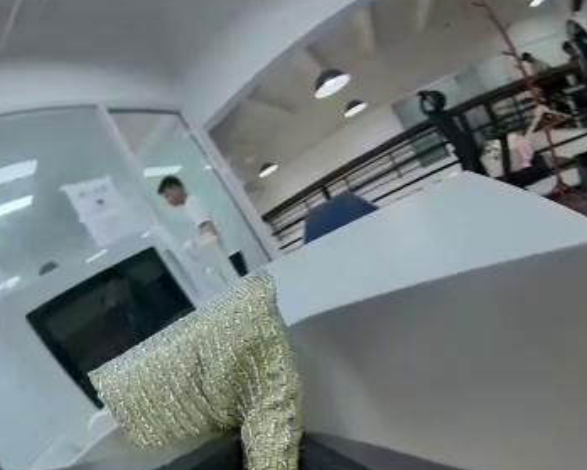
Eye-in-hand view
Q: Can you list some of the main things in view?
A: Cloth, white counter, dark screen, person, railing, ceiling lamps
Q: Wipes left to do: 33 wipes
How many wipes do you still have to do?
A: 33 wipes
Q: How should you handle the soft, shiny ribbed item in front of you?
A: Grip it firmly but gently and keep its loose end from snagging on the counter edge.
Q: What distance is the spot at (189, 137) from the camera at? No need to be exact.
A: around 237 centimeters
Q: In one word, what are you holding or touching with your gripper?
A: Cloth
